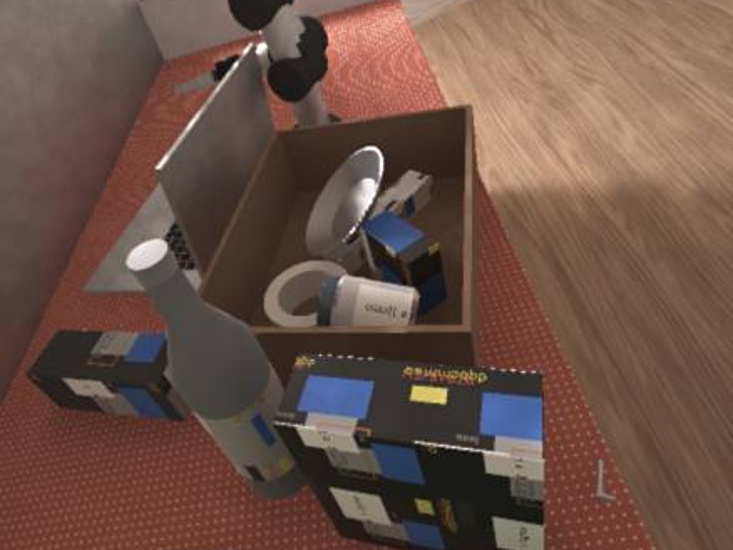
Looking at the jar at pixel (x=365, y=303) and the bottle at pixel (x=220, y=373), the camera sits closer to the bottle.
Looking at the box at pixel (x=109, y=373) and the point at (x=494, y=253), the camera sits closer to the box at pixel (x=109, y=373).
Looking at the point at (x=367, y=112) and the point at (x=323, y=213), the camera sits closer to the point at (x=323, y=213).
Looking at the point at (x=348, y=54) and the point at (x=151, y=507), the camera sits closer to the point at (x=151, y=507).
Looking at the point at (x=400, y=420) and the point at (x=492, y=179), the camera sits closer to the point at (x=400, y=420).
